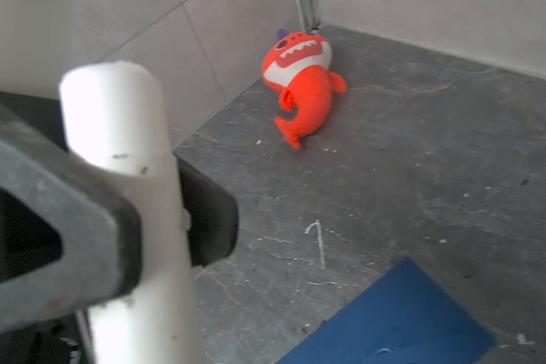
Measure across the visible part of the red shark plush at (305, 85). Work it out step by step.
Real size ≈ 17.3 cm
Edges: (291, 34), (317, 128)
Size in pixels = √((317 − 291)² + (128 − 34)²) = 98 px
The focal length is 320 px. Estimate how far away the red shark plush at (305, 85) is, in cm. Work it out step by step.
Depth = focal length × real size ÷ size in pixels = 320 × 17.3 ÷ 98 = 56.5 cm
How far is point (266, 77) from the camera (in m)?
0.576
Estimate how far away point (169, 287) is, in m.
0.071
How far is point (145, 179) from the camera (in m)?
0.068
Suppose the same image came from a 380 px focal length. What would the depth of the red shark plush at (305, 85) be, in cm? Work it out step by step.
Depth = focal length × real size ÷ size in pixels = 380 × 17.3 ÷ 98 = 67.1 cm
